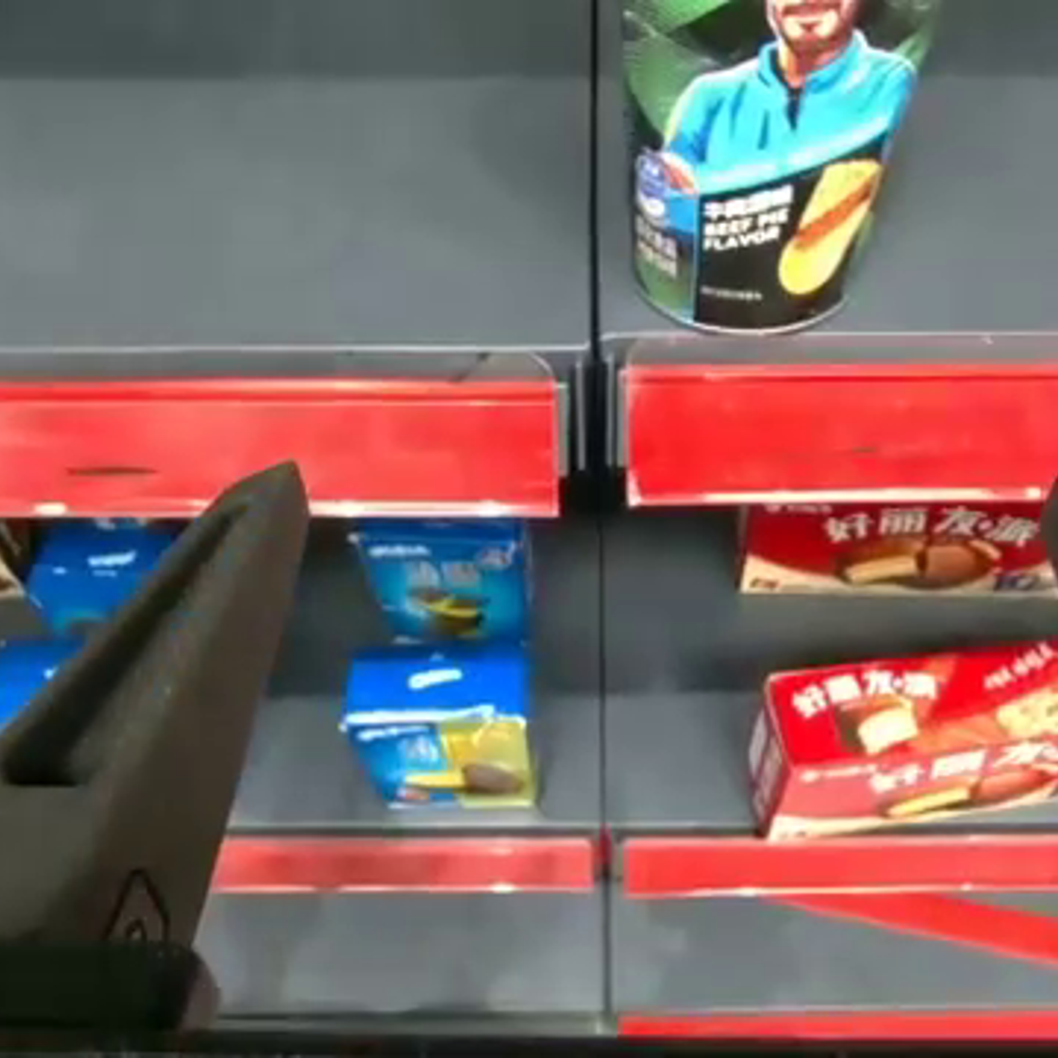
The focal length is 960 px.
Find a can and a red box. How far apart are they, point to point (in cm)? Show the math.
Can: at (771, 83), depth ≈ 22.5 cm
Red box: at (906, 739), depth ≈ 54.7 cm
Gap across the image ≈ 26.1 cm
Depth gap = 54.7 - 22.5 = 32.2 cm
Straight-line distance = √(gap across the image² + depth gap²) = √(26.1² + 32.2²) = 41.4 cm
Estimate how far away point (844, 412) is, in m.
0.286
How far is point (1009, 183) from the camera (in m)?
0.317
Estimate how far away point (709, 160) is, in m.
0.240
